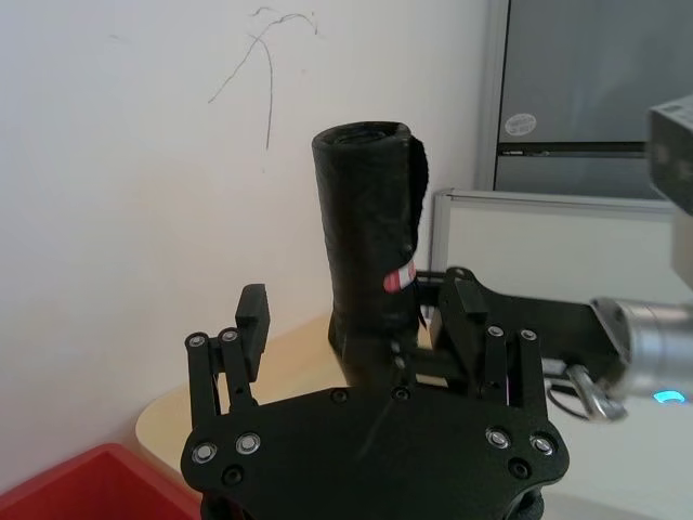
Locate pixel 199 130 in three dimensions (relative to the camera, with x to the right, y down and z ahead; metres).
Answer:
(-0.137, -0.123, 0.399)

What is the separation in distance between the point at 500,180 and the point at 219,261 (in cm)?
76.7

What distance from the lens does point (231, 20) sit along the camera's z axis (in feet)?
1.341

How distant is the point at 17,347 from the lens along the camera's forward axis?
0.290 m

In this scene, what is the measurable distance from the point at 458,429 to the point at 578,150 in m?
0.971

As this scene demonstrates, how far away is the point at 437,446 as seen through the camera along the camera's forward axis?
4.26 inches

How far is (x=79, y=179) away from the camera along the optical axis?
312 millimetres

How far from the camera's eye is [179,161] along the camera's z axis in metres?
0.385

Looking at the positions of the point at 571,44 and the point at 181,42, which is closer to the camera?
the point at 181,42

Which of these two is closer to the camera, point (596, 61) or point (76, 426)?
point (76, 426)

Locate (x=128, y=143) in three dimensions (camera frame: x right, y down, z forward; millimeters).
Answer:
(-175, -95, 341)

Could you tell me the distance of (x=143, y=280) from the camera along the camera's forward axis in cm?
36.9

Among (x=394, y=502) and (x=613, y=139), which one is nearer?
(x=394, y=502)

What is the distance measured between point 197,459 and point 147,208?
303 millimetres

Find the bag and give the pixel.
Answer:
[364,216]

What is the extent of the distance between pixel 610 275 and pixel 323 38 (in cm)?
57.6

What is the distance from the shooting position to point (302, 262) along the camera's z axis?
0.569m

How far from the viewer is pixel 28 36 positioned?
27.2cm
